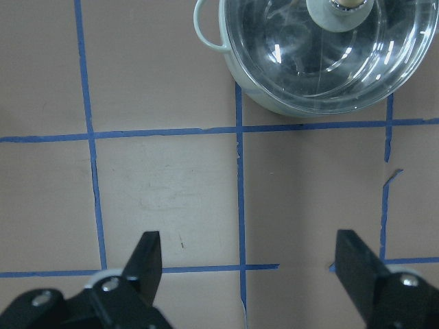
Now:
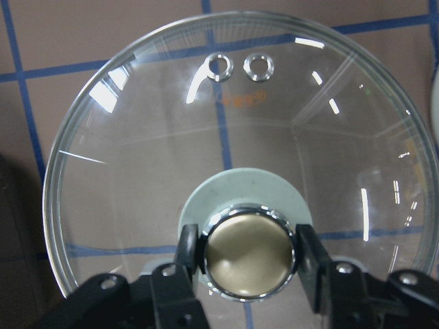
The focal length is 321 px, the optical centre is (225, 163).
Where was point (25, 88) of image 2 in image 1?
out of view
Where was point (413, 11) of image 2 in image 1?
out of view
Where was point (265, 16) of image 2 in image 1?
out of view
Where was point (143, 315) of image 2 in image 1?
on the gripper
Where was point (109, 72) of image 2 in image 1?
out of view
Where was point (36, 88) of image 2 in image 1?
out of view
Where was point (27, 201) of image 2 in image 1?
out of view
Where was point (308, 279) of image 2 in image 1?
on the gripper
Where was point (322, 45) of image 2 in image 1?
out of view
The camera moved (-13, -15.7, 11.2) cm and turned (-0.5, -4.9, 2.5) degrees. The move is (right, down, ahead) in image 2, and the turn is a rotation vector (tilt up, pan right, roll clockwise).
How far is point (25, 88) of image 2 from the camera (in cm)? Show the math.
Same point in image 1: out of view, so can't triangulate
Depth ≈ 39.9 cm
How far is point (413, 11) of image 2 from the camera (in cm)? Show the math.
Same point in image 1: out of view, so can't triangulate
Depth ≈ 34.9 cm
